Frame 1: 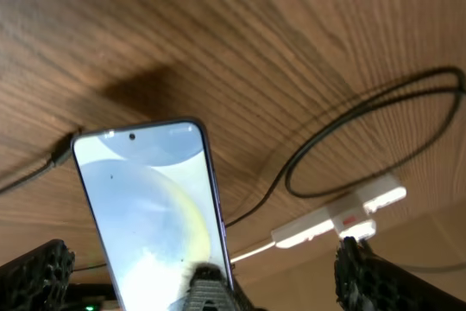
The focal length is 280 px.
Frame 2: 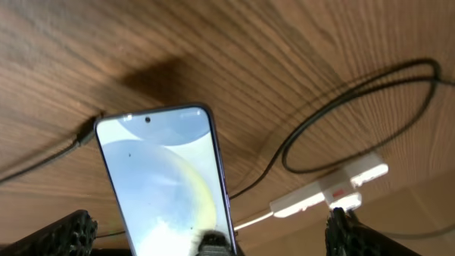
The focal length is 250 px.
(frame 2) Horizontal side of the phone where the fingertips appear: right
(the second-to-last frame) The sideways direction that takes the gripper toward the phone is left.
